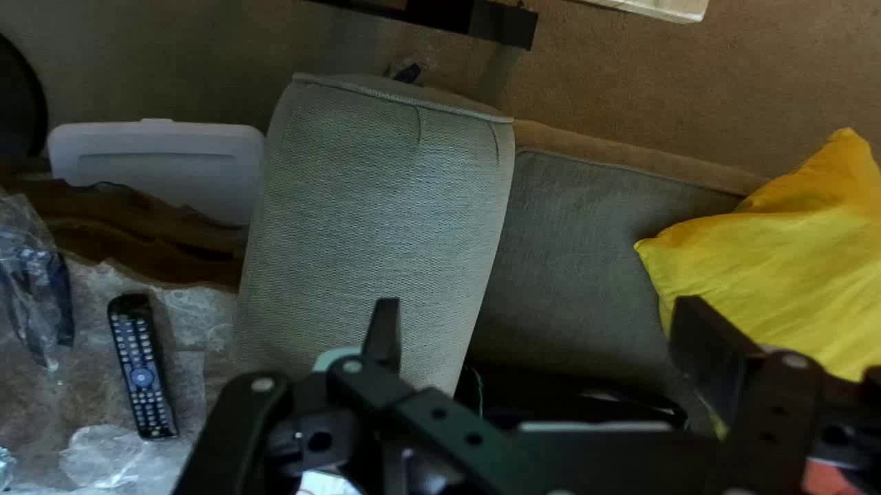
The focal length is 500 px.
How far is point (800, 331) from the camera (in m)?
0.709
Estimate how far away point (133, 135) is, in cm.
94.6
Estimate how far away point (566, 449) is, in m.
0.092
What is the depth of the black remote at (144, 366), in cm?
61.2
